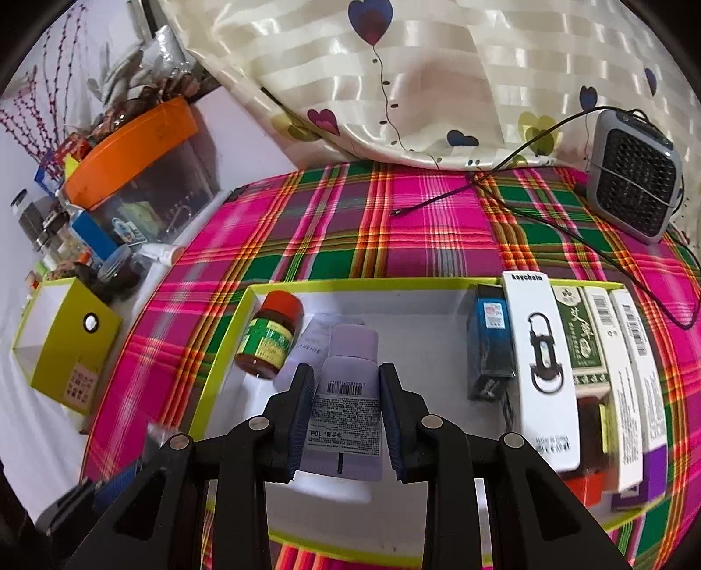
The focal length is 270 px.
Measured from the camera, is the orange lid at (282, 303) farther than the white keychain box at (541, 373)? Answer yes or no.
yes
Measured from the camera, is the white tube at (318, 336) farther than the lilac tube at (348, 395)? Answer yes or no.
yes
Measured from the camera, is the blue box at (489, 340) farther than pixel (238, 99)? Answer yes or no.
no
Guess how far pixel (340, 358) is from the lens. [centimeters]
~11.5 centimeters
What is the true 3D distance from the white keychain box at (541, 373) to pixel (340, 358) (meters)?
~0.091 meters
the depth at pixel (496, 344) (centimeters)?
~11.4 centimeters
